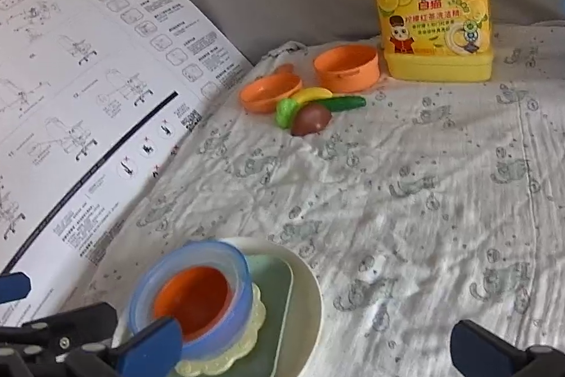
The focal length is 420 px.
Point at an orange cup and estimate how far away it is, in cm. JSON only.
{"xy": [359, 75], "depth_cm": 52.8}
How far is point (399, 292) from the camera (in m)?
0.319
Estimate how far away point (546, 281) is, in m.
0.289
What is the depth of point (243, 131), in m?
0.556
